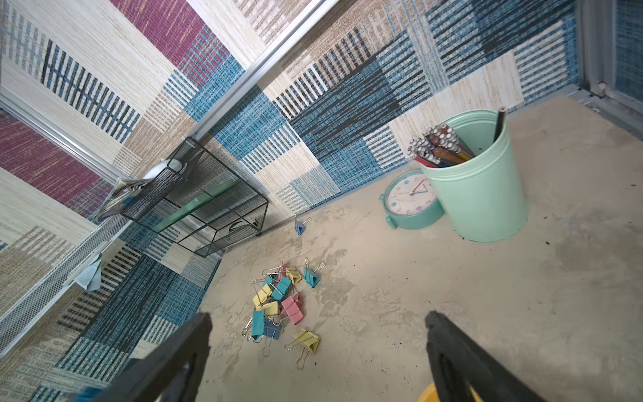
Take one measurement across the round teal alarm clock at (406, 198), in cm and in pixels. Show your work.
Physical size ≈ 12.4 cm
Edges: (396, 177), (421, 228)
Apparent size = √((421 - 396)² + (228 - 177)²) = 57 px
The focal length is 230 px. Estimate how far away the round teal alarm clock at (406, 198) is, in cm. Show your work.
Distance from the camera = focal length · physical size / apparent size = 230 · 12.4 / 57 = 50.0 cm
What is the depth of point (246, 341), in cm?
55.5
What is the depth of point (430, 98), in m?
0.512
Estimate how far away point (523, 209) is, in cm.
32.7
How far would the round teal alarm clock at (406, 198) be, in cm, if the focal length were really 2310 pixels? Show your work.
Distance from the camera = focal length · physical size / apparent size = 2310 · 12.4 / 57 = 502.5 cm
